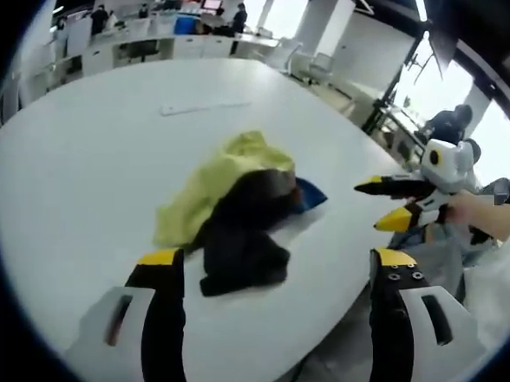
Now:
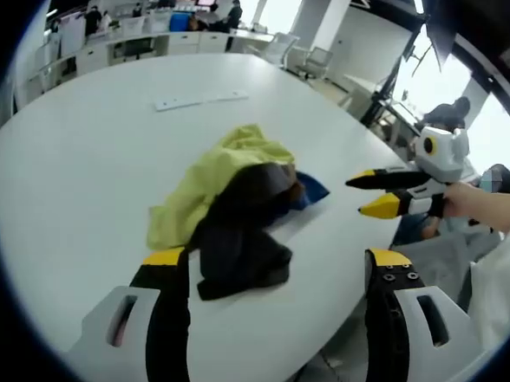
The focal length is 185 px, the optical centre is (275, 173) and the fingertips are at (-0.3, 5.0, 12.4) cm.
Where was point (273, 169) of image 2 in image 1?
[274, 175]
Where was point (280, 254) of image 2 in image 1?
[279, 255]
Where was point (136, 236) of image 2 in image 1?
[141, 234]
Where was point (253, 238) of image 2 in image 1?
[254, 239]
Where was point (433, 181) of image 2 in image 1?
[438, 191]
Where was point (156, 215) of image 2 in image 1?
[163, 215]
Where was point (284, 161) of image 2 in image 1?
[284, 168]
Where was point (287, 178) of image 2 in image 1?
[287, 183]
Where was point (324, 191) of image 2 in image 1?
[323, 196]
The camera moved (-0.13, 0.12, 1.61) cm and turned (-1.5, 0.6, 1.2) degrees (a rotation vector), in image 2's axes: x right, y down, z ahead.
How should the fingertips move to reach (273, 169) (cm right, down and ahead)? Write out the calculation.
Same point in image 1: (274, 175)
Lens distortion: small
Without the rotation = (274, 175) rotated by (1.5, -0.6, -1.2) degrees = (272, 170)
Disparity in x = 272 - 273 = -1 px, too small to triangulate
Estimated depth ~ 26.0 cm
Right of the camera = (x - centre x) * depth / focal length = (273 - 275) * 26.0 / 185 = -0.3 cm
Down from the camera = (y - centre y) * depth / focal length = (169 - 173) * 26.0 / 185 = -0.6 cm
From the fingertips = (right, down, depth) - fingertips = (-0.3, -0.6, 26.0) - (-0.3, 5.0, 12.4) = (0.0, -5.6, 13.6) cm
Between the fingers? no
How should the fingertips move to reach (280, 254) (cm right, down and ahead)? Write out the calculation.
Same point in image 1: (279, 255)
Lens distortion: small
Without the rotation = (279, 255) rotated by (1.5, -0.6, -1.2) degrees = (279, 249)
Disparity in y = 249 - 254 = -5 px, too small to triangulate
Estimated depth ~ 22.4 cm
Right of the camera ~ 0.6 cm
Down from the camera ~ 10.6 cm
From the fingertips = (right, down, depth) - fingertips = (0.6, 10.6, 22.4) - (-0.3, 5.0, 12.4) = (0.9, 5.6, 10.0) cm
Between the fingers? no
